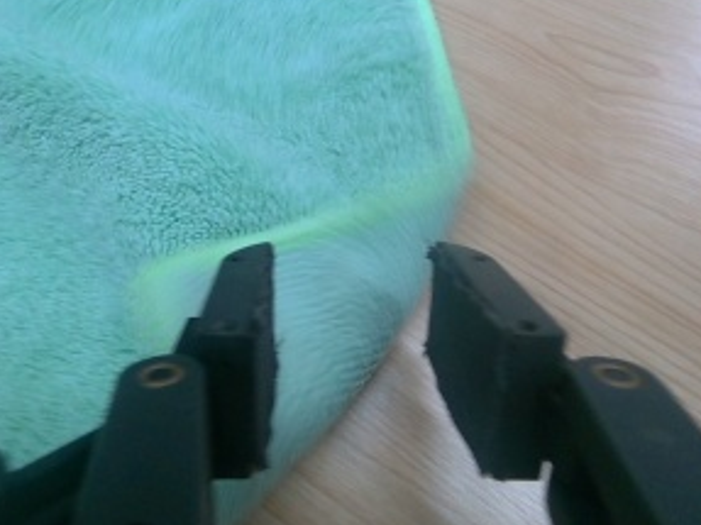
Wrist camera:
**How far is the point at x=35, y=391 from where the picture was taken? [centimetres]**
11.2 centimetres

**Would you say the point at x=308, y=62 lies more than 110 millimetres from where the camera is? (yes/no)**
yes

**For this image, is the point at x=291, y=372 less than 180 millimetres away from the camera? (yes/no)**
yes

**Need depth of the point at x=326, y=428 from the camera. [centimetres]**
11.8 centimetres

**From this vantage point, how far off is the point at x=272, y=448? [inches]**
4.3 inches

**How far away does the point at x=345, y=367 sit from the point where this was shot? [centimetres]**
11.2 centimetres

